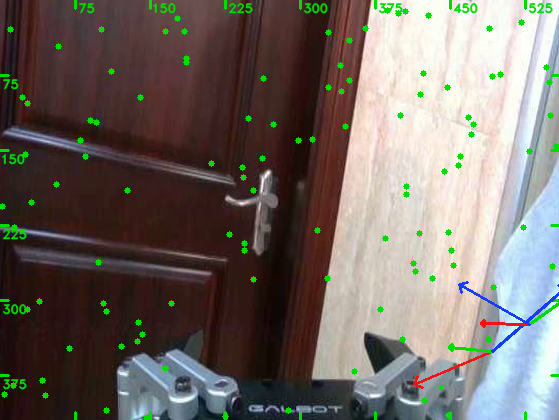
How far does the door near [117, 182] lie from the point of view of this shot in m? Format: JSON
{"answer_m": 0.648}
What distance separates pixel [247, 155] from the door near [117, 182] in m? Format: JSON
{"answer_m": 0.266}
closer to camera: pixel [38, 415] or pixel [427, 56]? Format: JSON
{"answer": "pixel [38, 415]"}
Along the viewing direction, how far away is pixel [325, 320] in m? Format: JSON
{"answer_m": 0.732}
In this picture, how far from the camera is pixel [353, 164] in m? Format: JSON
{"answer_m": 0.723}
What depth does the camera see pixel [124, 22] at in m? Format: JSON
{"answer_m": 0.629}
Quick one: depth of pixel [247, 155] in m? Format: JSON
{"answer_m": 0.737}
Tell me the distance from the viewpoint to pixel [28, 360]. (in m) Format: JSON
{"answer_m": 0.621}
